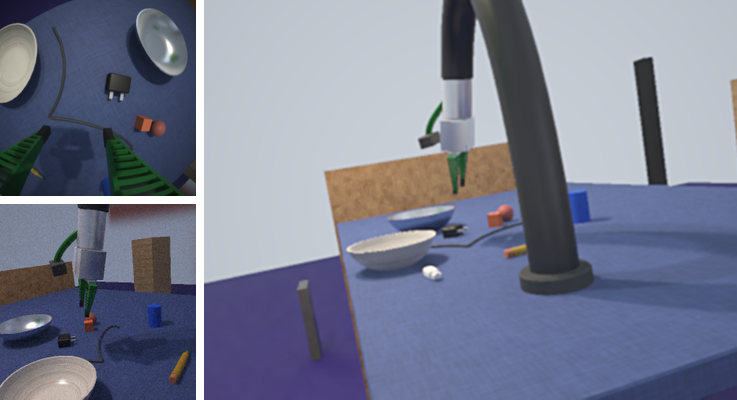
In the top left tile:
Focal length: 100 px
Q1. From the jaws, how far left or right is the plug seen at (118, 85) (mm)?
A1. Approximately 61 mm to the right.

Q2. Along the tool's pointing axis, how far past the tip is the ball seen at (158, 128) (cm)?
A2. I'd say 8.5 cm.

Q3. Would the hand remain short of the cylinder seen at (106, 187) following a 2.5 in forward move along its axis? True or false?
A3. false

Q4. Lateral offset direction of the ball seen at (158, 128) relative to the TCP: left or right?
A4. For the ball seen at (158, 128), it's right.

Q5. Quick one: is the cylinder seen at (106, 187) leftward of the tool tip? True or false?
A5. false

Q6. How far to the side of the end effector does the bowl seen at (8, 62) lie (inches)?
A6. My estimate is 6.7 in to the left.

